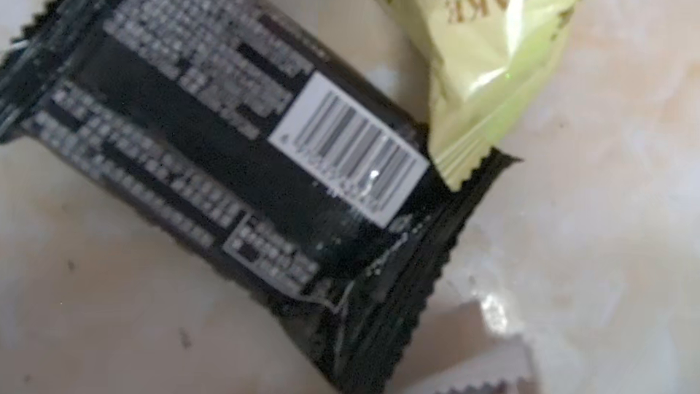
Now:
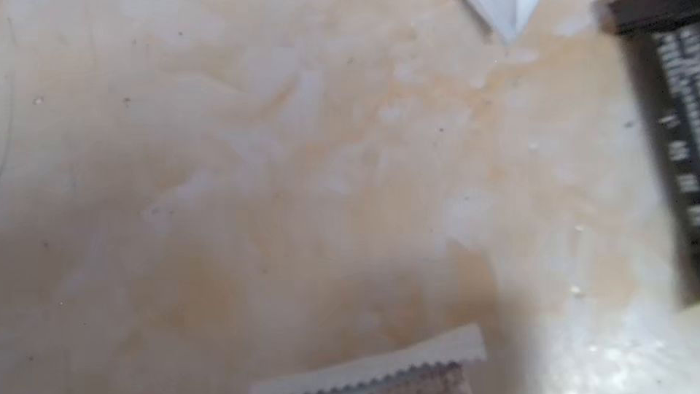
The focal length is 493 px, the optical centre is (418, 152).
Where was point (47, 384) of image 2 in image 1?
out of view
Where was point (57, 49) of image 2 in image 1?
out of view
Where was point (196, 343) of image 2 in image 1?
out of view
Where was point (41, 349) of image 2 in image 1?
out of view
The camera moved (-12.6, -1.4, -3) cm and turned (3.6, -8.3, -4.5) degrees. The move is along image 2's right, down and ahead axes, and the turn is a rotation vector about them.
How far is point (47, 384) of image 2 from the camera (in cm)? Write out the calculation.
In image 1: out of view, so can't triangulate
Estimated depth ≈ 12.4 cm
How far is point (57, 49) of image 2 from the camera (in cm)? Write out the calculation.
In image 1: out of view, so can't triangulate
Estimated depth ≈ 13.3 cm
